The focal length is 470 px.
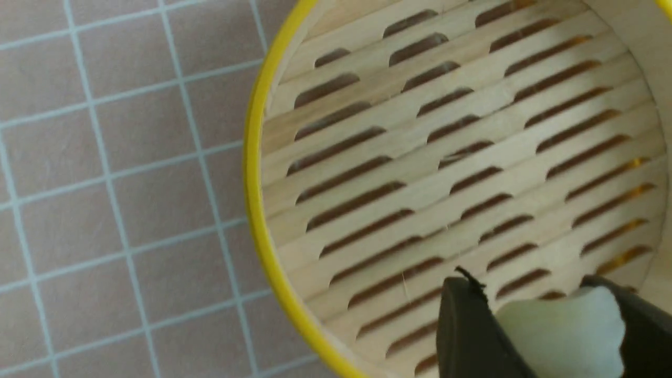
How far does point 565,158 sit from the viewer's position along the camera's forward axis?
24.5 cm

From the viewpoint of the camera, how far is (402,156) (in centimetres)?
23.6

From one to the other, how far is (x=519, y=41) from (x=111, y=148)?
22.0 centimetres

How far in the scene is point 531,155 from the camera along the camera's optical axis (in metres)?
0.243

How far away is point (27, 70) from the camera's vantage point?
25.1 centimetres

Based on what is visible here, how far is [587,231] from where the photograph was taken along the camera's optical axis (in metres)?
0.243

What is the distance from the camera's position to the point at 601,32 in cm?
24.8

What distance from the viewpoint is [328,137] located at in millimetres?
233

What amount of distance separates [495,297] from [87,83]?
240 millimetres

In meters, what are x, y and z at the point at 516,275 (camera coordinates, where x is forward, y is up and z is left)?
(0.238, -0.040, -0.088)

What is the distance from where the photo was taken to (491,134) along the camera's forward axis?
0.242 metres

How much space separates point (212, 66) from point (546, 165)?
18.5 centimetres

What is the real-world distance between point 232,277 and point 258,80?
11.2cm

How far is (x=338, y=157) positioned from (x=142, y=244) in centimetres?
11.4

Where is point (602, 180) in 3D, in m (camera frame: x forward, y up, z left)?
(0.248, 0.008, -0.137)

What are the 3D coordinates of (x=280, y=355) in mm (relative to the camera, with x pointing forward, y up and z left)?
(255, -86, 32)

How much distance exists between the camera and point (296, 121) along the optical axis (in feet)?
0.759

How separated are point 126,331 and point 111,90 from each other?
0.128m
